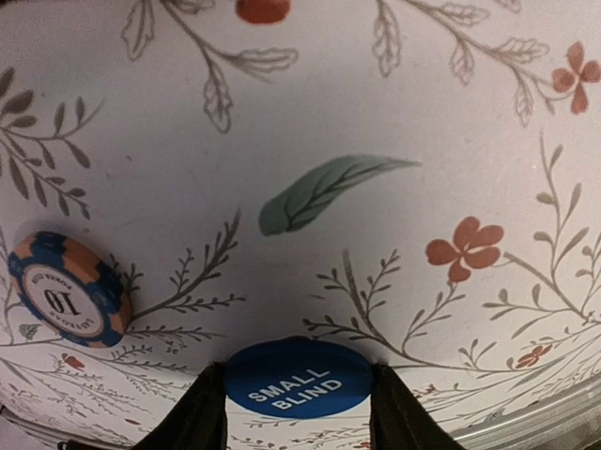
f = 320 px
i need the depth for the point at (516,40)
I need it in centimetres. 4.1 centimetres
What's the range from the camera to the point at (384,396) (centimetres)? 7.9 centimetres
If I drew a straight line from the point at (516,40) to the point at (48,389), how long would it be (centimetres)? 23.2 centimetres
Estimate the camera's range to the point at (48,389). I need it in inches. 4.8 inches
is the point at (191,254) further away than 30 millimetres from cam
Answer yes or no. yes
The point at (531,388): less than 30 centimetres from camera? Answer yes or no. yes
